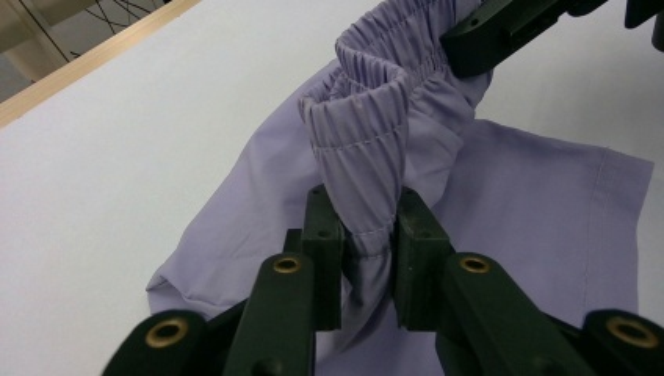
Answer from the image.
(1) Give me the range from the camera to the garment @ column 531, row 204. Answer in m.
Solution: 0.188 metres.
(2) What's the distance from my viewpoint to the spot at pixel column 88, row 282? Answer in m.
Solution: 0.194 metres.
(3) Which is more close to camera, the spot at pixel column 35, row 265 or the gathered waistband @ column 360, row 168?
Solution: The gathered waistband @ column 360, row 168.
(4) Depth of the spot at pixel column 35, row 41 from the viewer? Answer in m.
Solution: 1.314 metres.
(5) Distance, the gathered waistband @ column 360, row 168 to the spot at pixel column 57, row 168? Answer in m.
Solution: 0.285 metres.
